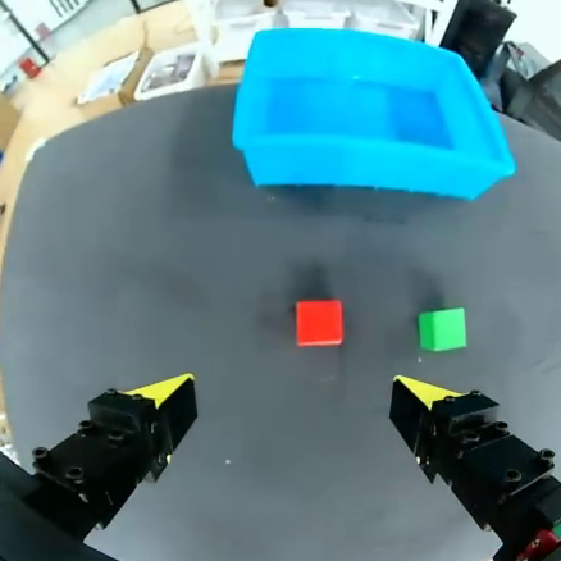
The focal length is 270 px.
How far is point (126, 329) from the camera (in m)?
0.21
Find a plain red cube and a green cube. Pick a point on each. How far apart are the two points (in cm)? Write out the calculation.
Plain red cube: at (320, 328), depth ≈ 18.1 cm
Green cube: at (442, 328), depth ≈ 18.0 cm
Offset across the image ≈ 9.4 cm
Depth offset = 18.1 − 18.0 = 0.1 cm
Distance = √(offset across the image² + depth offset²) = √(9.4² + 0.1²) = 9.4 cm
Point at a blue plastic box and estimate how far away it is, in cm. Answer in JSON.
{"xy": [342, 108], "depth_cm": 24.0}
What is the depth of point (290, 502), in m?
0.19
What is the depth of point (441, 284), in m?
0.21
